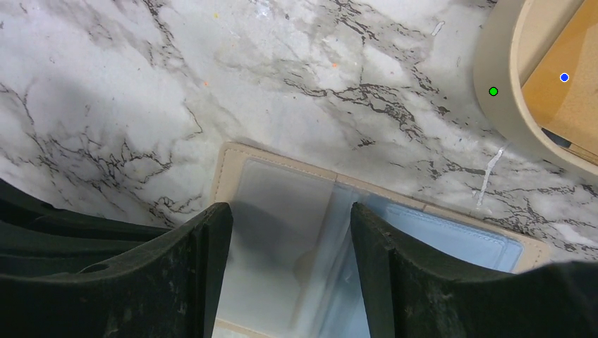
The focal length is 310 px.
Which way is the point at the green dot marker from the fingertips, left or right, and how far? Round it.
7 centimetres right to line up with the point at the green dot marker.
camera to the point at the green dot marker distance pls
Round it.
Estimated at 10 centimetres.
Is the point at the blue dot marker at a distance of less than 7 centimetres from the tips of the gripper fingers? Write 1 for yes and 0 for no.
0
